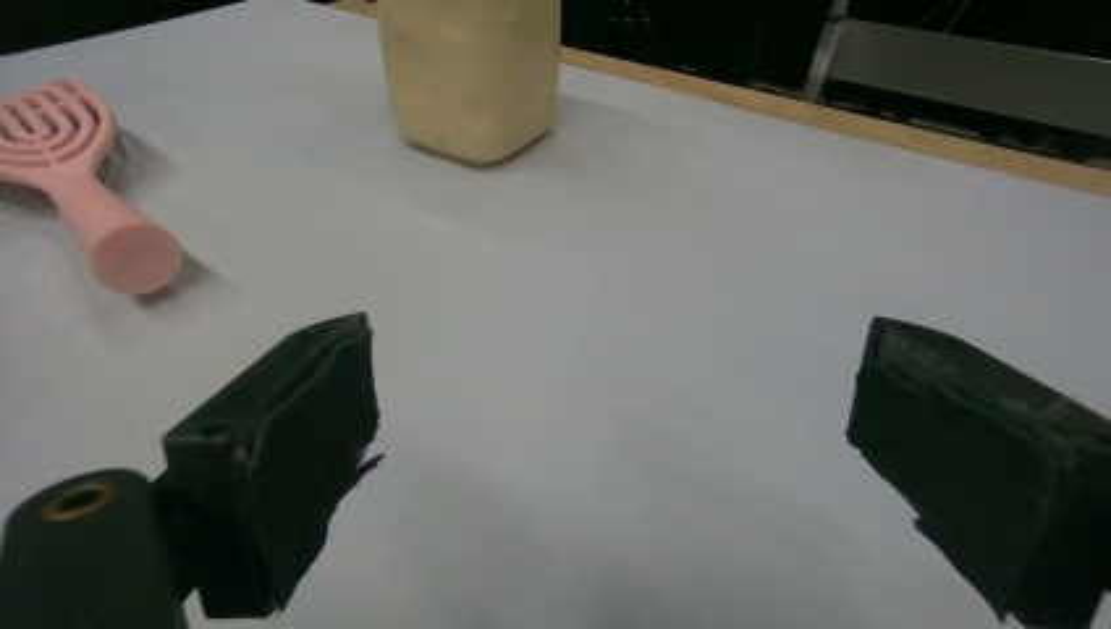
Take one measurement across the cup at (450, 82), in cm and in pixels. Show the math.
Real size ≈ 9.8 cm
Edge pixels: (386, 82), (556, 82)
Size in the image = 556 − 386 = 170 px
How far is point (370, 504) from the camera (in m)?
0.17
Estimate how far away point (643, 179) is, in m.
0.33
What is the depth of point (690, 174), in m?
0.34
